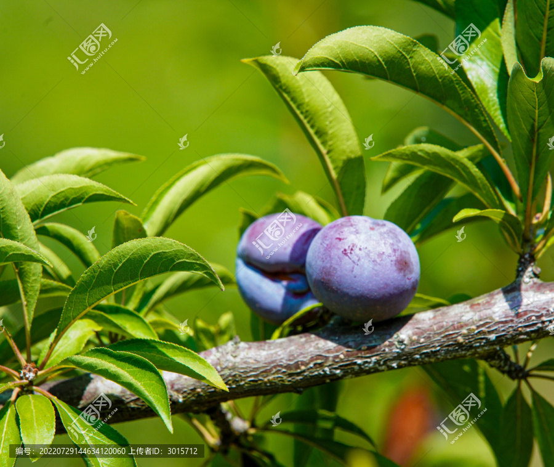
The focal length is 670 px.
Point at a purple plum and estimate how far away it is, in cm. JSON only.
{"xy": [362, 268], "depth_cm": 25.6}
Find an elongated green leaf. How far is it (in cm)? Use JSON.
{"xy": [401, 70], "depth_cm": 24.9}
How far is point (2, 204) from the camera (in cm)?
24.1
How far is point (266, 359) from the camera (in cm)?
26.8
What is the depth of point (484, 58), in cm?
27.5
